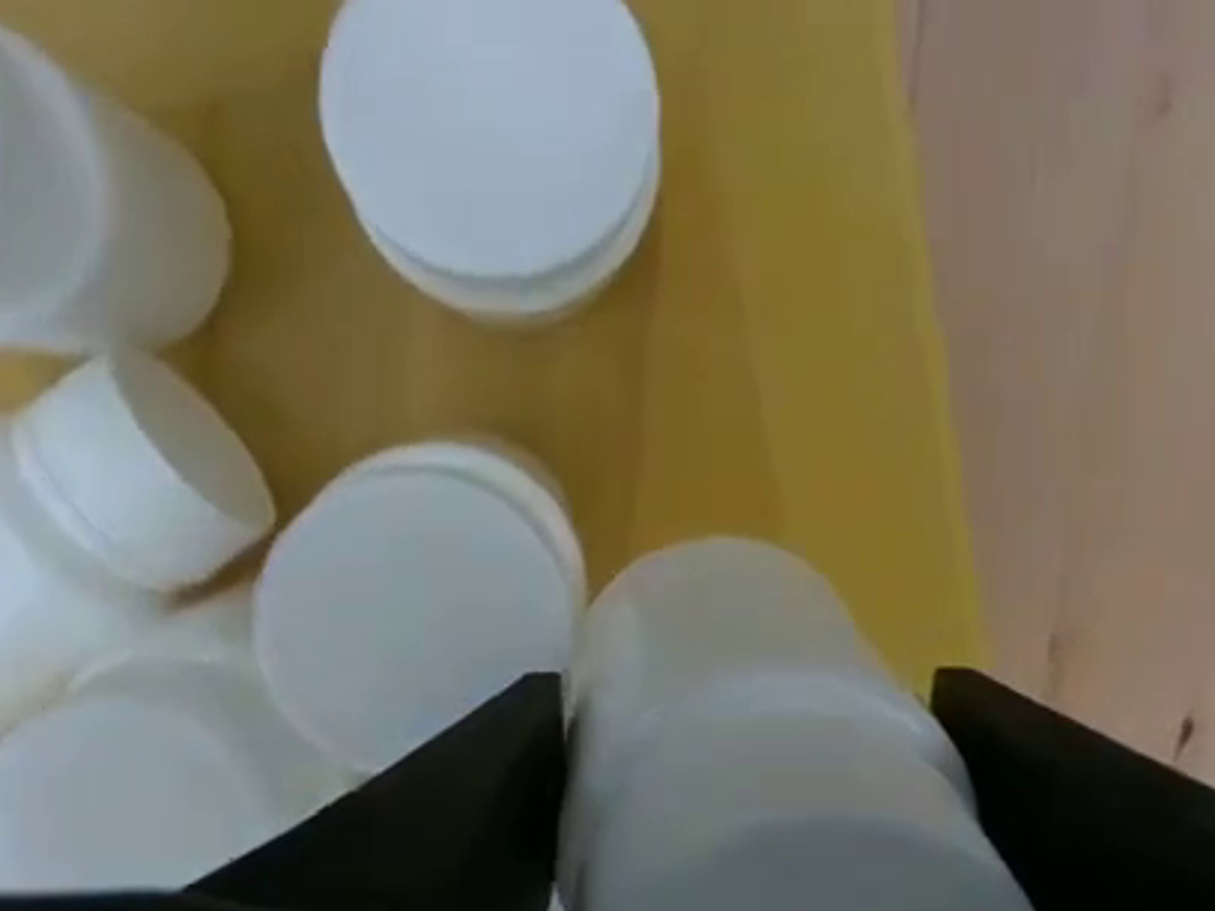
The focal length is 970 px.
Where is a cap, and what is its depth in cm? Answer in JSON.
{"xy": [141, 473], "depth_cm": 13.6}
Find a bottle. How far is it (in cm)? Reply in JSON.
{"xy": [10, 557], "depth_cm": 13.5}
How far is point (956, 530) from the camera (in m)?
0.194
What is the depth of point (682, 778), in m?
0.075
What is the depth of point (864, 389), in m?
0.188
